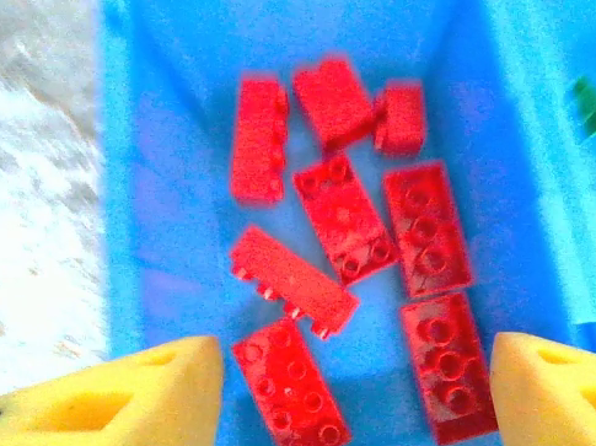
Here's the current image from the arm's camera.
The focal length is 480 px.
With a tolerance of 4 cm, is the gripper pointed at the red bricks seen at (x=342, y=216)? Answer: No.
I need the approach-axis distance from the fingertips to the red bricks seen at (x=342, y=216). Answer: About 14.8 cm.
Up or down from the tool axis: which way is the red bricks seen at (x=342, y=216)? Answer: Down.
